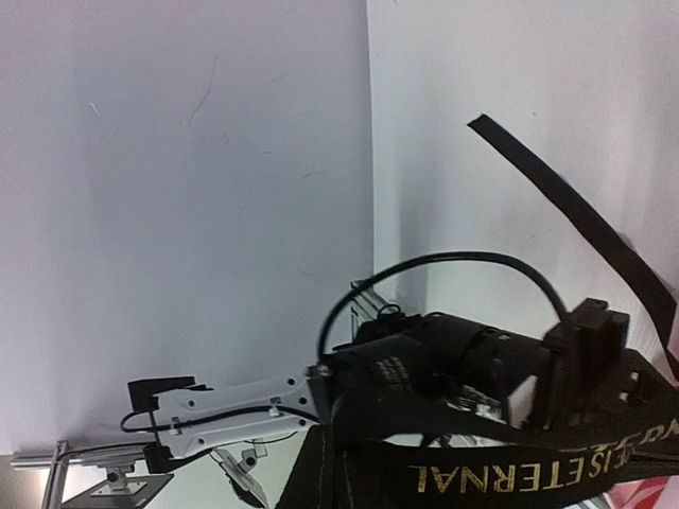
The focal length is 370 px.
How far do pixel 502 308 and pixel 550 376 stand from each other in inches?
10.06

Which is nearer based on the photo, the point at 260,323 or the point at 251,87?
the point at 251,87

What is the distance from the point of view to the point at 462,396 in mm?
184

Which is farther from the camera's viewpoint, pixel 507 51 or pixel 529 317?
pixel 529 317

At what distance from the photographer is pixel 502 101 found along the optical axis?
1.035 ft

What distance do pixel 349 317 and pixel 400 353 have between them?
1.856ft

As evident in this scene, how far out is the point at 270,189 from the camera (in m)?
0.597

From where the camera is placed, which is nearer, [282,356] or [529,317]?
[529,317]

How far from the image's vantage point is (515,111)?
0.304 m

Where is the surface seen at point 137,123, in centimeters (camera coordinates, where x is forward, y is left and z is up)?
(48.3, 29.9, 20.2)

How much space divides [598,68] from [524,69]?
0.082m

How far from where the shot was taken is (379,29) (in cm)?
49.0

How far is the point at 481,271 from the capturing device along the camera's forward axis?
15.80 inches

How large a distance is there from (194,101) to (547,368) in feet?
1.844

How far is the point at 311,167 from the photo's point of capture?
612 millimetres

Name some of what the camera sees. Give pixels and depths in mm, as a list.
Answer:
- lettered ribbon (509,478): 93 mm

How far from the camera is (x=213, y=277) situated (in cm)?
60.7

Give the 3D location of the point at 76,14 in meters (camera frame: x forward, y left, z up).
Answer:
(0.383, 0.395, 0.373)
